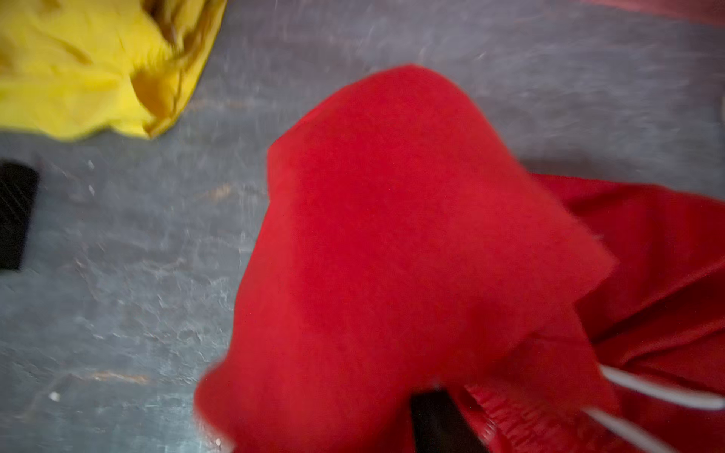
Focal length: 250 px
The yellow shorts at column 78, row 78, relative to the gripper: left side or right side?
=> Looks like left.
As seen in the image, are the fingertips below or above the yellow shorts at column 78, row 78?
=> The fingertips appear below the yellow shorts at column 78, row 78 in the image.
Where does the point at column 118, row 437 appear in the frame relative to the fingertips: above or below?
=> In the frame, the point at column 118, row 437 is below the fingertips.
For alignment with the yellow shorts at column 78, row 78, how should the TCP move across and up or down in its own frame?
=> Move the gripper 30.5 cm to the left and 9.3 cm up.
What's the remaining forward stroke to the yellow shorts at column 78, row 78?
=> Estimated 25.9 cm.
